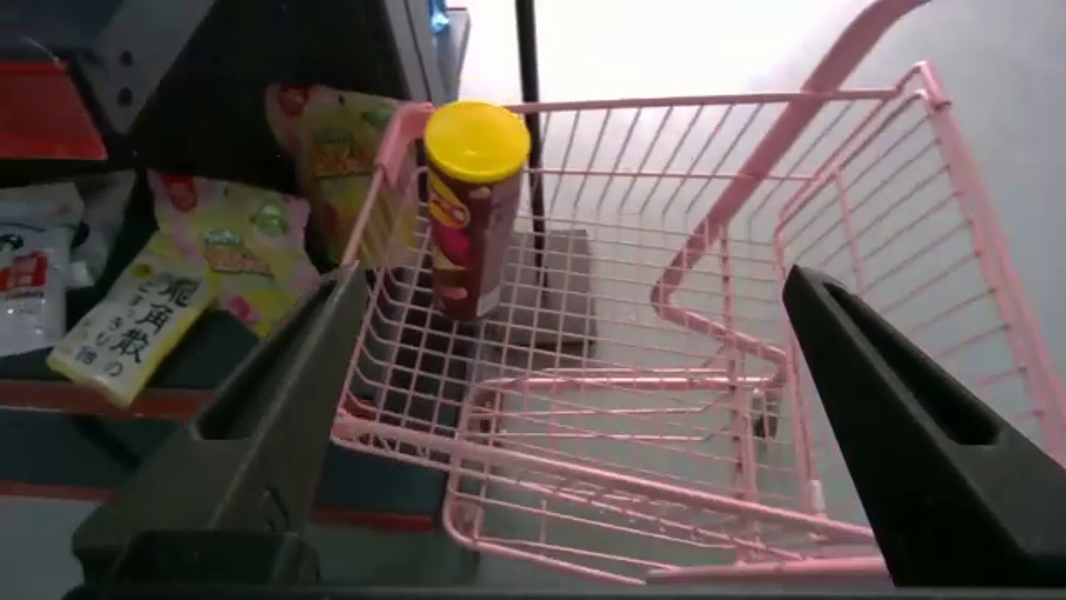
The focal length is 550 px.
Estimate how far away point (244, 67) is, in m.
0.571
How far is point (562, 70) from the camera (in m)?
1.694
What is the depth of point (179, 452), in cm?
7.4
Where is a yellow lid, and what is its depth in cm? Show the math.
Position in the image: (475, 132)
Edges: (425, 141), (528, 141)
Apparent span = 528 - 425 = 103 px
Physical span: about 6.8 cm
Distance = focal length * physical span / apparent span = 550 * 6.8 / 103 = 36.3 cm
